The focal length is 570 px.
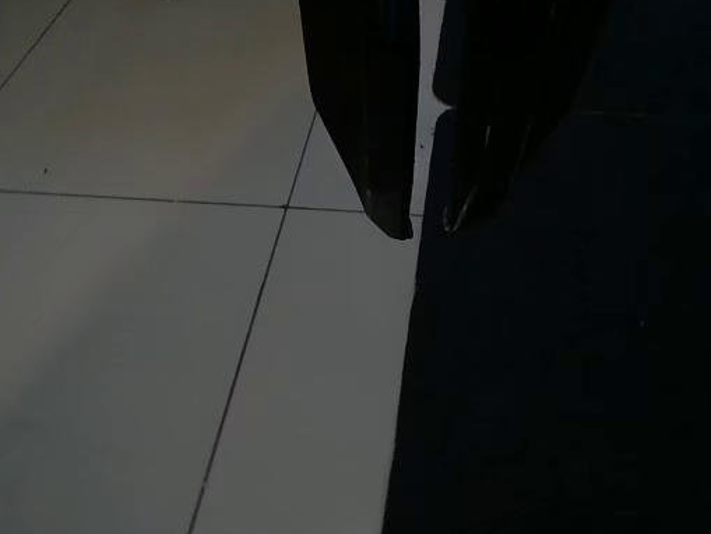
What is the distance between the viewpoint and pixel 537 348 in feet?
1.587

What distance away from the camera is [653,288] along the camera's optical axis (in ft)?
1.652

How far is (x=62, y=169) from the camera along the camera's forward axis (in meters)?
0.805

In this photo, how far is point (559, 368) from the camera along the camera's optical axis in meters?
0.470

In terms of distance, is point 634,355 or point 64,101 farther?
point 64,101

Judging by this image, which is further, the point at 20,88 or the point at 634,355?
the point at 20,88

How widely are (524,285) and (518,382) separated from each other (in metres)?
0.098

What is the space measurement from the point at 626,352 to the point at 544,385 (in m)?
0.078

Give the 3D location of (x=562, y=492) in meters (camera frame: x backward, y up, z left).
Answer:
(-0.412, -0.168, -0.154)

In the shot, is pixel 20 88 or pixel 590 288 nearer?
pixel 590 288

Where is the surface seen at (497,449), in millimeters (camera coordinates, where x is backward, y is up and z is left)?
(-440, -143, -112)

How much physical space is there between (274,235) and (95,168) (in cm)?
30.7

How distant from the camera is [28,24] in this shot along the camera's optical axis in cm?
92.5

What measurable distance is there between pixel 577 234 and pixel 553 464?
9.03 inches

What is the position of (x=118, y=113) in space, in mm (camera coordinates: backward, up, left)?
(-824, 217, 336)

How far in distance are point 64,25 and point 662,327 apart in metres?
0.943

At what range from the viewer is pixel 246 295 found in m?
0.628

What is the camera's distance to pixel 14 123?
2.742ft

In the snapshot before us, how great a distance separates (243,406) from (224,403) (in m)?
0.021

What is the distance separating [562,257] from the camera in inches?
21.03

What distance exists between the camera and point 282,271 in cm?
63.5
